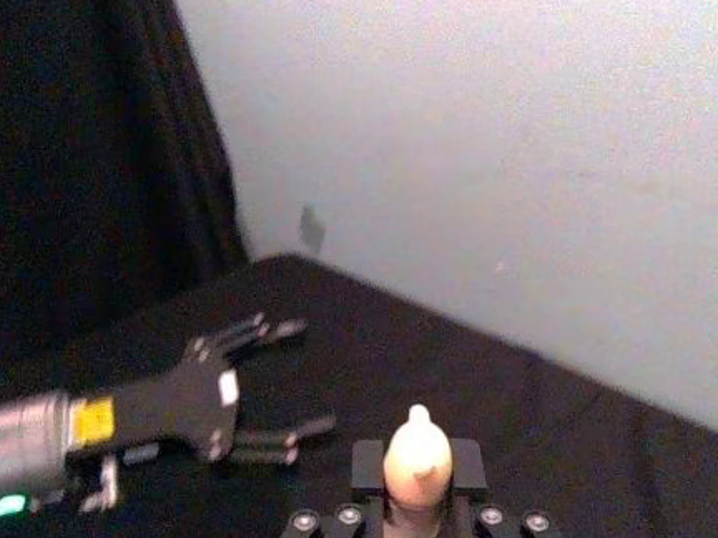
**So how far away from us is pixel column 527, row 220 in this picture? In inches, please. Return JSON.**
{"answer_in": 21.1}

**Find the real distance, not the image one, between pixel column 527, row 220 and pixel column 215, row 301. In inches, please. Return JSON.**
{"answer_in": 17.1}

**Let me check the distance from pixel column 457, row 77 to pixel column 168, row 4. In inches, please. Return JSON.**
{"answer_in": 21.3}

